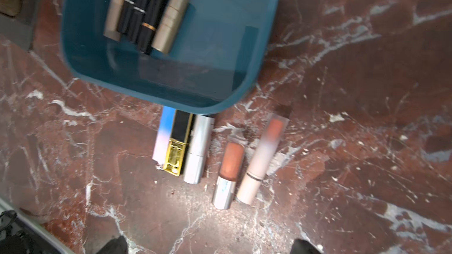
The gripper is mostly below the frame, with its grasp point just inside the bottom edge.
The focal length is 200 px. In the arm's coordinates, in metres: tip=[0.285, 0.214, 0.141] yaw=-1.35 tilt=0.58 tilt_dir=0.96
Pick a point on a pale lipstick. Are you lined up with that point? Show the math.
Pale lipstick: pixel (258, 158)
Where the gripper would land: (255, 182)
Gap right in the image ≈ 0.002 m
Gap up in the image ≈ 0.024 m
Image right, in the arm's axes = (cos(yaw), sin(yaw)) = (cos(-1.35), sin(-1.35)) = (0.219, -0.976)
Image up, in the arm's axes = (-sin(yaw), cos(yaw)) = (0.976, 0.219)
Move = gap right × image right + gap up × image up = 0.002 × (0.219, -0.976) + 0.024 × (0.976, 0.219) = (0.024, 0.003) m
Goal = tip + move = (0.285, 0.214) + (0.024, 0.003) = (0.309, 0.217) m
Length of the move = √(0.024² + 0.003²) = 0.024 m
Lined up (within 0.02 m)? 0.024 ≥ 0.02, so no
